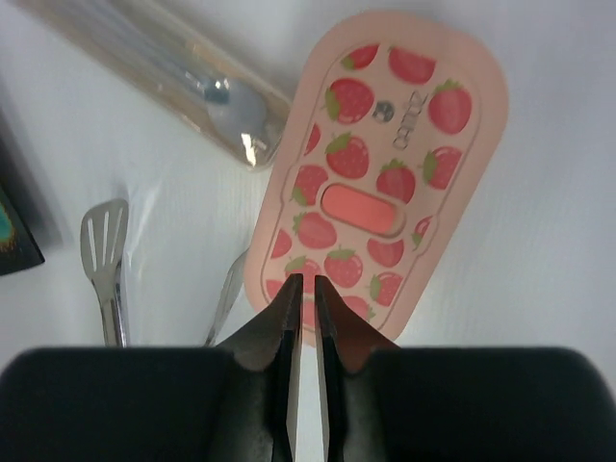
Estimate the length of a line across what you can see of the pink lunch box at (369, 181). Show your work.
Physical size ≈ 10.0 cm
Edge pixels: (278, 148), (460, 214)
Size in pixels = √((460 - 278)² + (214 - 148)²) = 194 px
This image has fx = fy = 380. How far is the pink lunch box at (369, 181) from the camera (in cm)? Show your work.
Distance = focal length × physical size / size in pixels = 380 × 10.0 / 194 = 19.6 cm
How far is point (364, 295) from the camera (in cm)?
21.7
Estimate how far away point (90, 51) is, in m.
0.243
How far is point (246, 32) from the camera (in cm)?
23.1
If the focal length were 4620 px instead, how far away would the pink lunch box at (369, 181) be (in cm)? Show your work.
Distance = focal length × physical size / size in pixels = 4620 × 10.0 / 194 = 238.1 cm
